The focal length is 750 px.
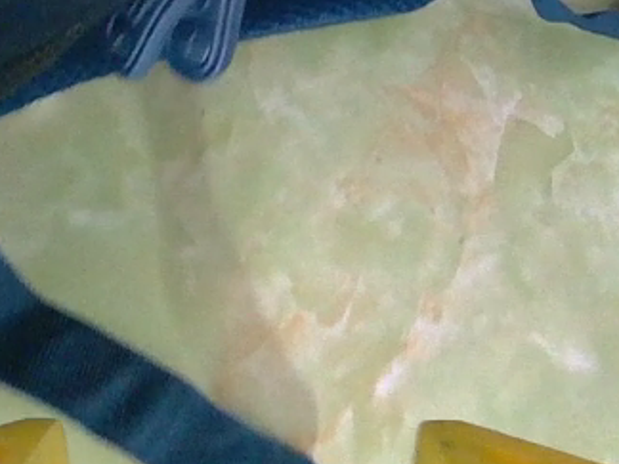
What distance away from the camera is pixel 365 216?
10.39 inches

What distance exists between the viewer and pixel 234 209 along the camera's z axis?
0.803 ft

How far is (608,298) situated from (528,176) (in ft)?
0.176

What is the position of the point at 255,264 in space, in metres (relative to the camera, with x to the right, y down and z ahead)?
(-0.018, 0.010, 0.242)

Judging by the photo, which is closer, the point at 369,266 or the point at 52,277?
the point at 52,277

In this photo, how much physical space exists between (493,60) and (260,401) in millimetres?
173

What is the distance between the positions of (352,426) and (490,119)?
13.4 cm

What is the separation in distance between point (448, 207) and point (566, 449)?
0.090 m

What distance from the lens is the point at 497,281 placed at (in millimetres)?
277

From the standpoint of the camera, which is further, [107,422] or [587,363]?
[587,363]

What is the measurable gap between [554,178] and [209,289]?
0.150 meters

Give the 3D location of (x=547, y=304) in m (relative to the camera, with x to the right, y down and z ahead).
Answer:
(0.085, 0.026, 0.283)

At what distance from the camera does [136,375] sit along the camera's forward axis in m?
0.210

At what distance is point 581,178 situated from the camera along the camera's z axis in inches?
12.16

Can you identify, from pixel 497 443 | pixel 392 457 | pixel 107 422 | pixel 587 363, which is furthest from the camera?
pixel 587 363

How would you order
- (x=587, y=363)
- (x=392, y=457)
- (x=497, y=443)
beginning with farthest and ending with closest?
(x=587, y=363), (x=392, y=457), (x=497, y=443)

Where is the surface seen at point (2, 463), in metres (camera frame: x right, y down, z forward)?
(-0.032, 0.024, 0.076)

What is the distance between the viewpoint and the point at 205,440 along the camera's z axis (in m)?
0.215

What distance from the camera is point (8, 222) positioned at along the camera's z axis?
0.214m

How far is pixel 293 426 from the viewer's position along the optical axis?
230mm

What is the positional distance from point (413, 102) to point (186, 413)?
0.478 ft

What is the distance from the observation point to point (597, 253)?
11.78 inches

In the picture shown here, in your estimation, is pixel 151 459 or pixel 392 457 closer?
pixel 151 459
